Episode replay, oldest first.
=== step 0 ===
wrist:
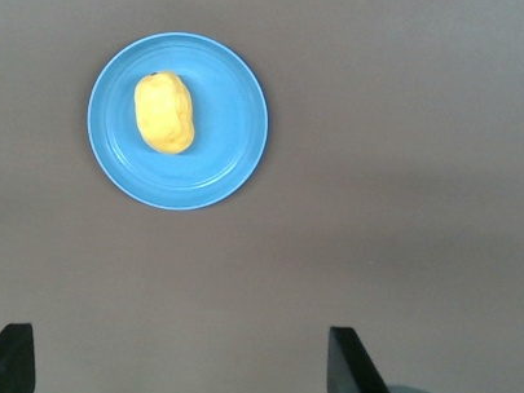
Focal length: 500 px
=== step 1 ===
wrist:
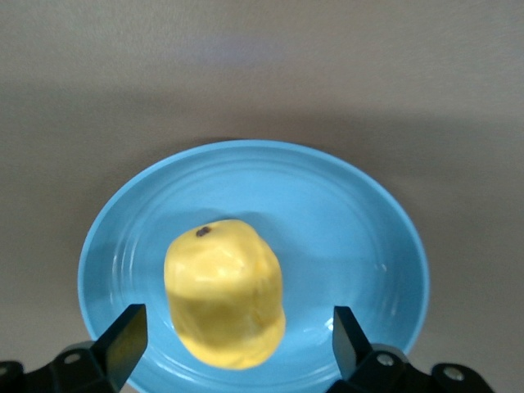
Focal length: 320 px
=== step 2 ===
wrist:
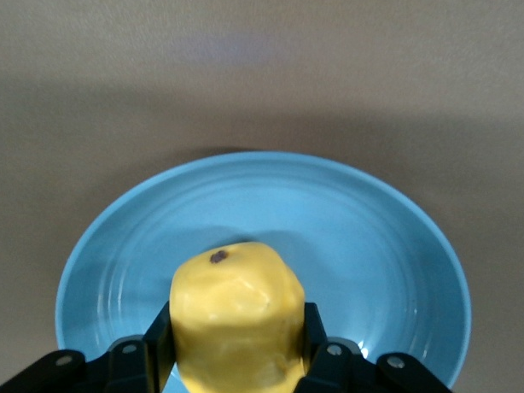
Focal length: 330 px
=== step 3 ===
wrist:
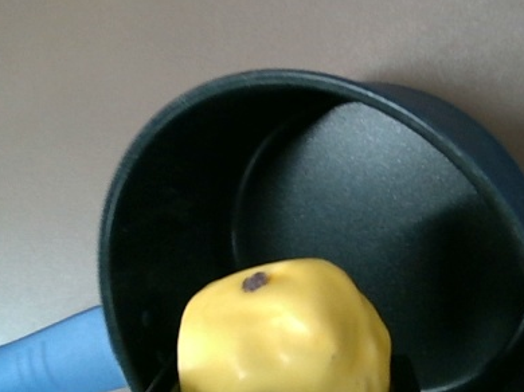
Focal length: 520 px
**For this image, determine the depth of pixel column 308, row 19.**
Roughly 24.1 centimetres.

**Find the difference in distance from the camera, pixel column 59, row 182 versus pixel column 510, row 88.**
Roughly 16.6 centimetres.

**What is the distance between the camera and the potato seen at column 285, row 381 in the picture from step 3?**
Roughly 12.5 centimetres.

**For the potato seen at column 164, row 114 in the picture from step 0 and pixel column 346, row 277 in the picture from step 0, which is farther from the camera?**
Pixel column 346, row 277 in the picture from step 0.

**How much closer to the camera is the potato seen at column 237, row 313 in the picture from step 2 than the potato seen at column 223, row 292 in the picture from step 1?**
2.3 centimetres.

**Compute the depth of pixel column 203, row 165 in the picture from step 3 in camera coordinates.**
Roughly 24.2 centimetres.

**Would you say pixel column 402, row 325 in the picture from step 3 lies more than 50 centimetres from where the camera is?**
No.

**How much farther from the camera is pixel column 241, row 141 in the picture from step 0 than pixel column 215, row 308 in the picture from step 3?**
43.1 centimetres.

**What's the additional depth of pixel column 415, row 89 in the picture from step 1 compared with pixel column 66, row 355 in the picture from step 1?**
Roughly 5.3 centimetres.

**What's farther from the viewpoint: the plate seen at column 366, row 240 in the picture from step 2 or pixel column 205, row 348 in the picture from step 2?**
The plate seen at column 366, row 240 in the picture from step 2.

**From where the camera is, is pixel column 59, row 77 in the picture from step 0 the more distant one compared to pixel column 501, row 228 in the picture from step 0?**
No.

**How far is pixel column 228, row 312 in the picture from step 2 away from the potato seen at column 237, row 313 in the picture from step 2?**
Roughly 0.4 centimetres.

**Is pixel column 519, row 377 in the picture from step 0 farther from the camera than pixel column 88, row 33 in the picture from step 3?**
Yes.

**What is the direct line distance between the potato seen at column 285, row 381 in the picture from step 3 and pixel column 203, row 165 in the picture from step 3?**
Roughly 13.4 centimetres.

